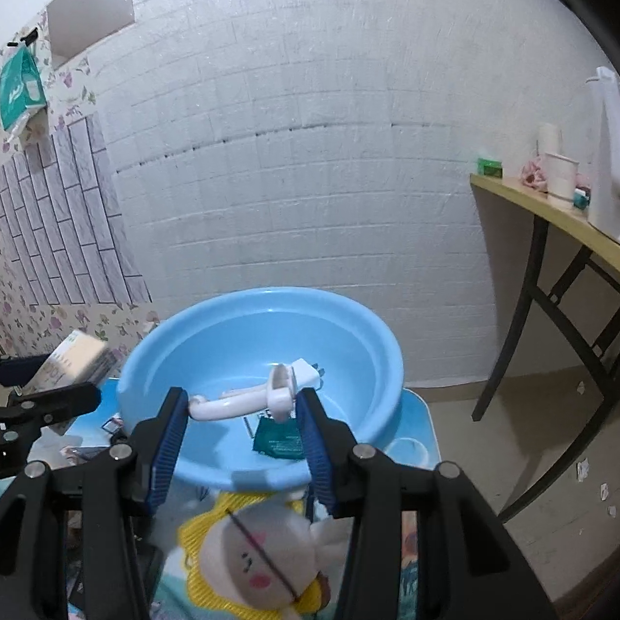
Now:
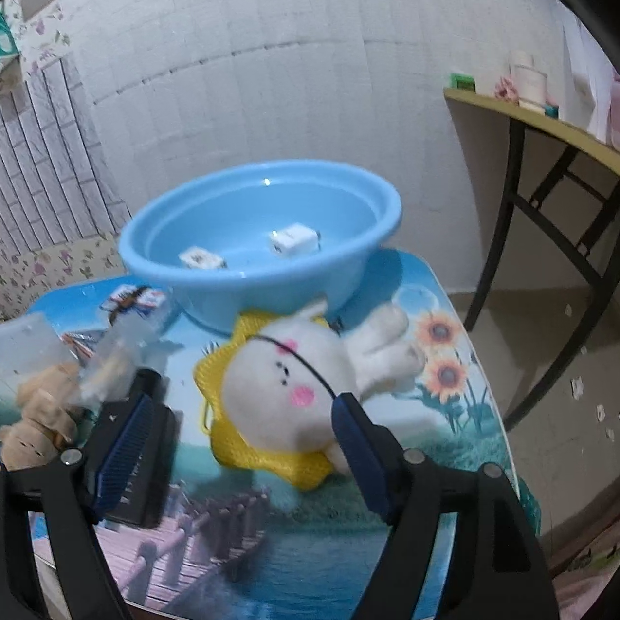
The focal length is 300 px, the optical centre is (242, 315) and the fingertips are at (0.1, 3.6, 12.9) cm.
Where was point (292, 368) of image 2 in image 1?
[255, 560]
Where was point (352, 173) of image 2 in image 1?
[359, 317]
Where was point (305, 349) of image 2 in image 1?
[270, 545]
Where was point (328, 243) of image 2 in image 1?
[329, 381]
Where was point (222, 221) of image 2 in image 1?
[226, 348]
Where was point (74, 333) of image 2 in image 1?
[77, 449]
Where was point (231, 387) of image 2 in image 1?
[205, 558]
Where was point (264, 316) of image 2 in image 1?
[245, 495]
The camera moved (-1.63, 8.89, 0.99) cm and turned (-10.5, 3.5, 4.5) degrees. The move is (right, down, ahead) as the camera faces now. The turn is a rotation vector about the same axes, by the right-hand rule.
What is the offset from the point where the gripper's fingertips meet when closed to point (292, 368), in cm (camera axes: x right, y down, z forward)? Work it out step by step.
Match in image 1: (255, 560)
Lens distortion: too large to triangulate
Estimated depth ≈ 14.6 cm
Right of the camera = (x - centre x) * depth / focal length = (292 - 242) * 14.6 / 300 = 2.4 cm
Down from the camera = (y - centre y) * depth / focal length = (368 - 315) * 14.6 / 300 = 2.6 cm
From the fingertips = (right, down, depth) - fingertips = (2.4, 2.6, 14.6) - (0.1, 3.6, 12.9) = (2.3, -1.0, 1.7) cm
Would closing now pinch that exact spot? no
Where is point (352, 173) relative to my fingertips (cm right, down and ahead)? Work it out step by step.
Match in image 1: (359, 317)
Lens distortion: too large to triangulate
Estimated depth ≈ 27.0 cm
Right of the camera ≈ 11.4 cm
Down from the camera ≈ -14.7 cm
From the fingertips = (right, down, depth) - fingertips = (11.4, -14.7, 27.0) - (0.1, 3.6, 12.9) = (11.3, -18.3, 14.1) cm
Would closing now pinch that exact spot? no
